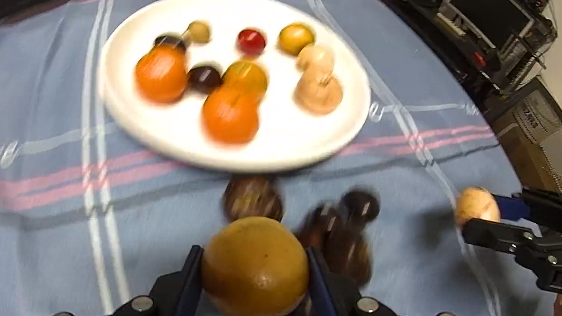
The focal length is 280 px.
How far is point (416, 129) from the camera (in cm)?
27.6
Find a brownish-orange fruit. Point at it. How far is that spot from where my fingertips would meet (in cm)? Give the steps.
Where the fingertips would meet: pixel (253, 253), depth ≈ 13.1 cm
Brownish-orange fruit: pixel (255, 269), depth ≈ 9.9 cm
Ahead = object depth - fingertip depth = 9.9 - 13.1 = -3.2 cm
Right of the fingertips ≈ 0.1 cm
Down from the fingertips ≈ -0.2 cm
Distance = √(ahead² + right² + down²) = √((-3.2)² + 0.1² + (-0.2)²) = 3.2 cm
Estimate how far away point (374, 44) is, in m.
0.342
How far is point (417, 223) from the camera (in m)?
0.219
